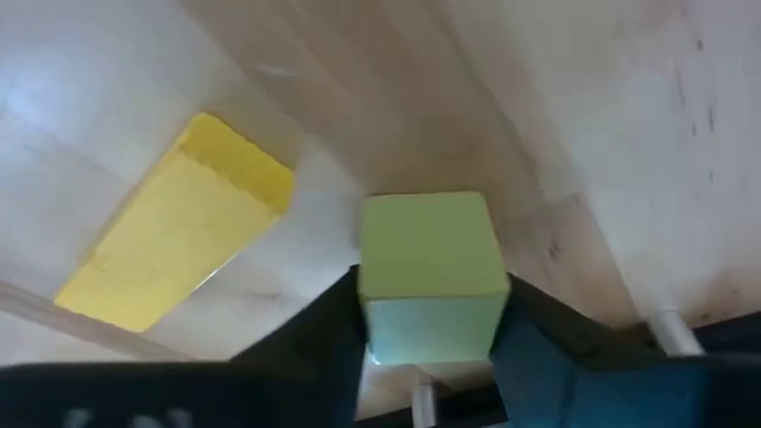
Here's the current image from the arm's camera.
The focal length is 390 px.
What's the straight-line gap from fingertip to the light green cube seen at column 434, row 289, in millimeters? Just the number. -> 31
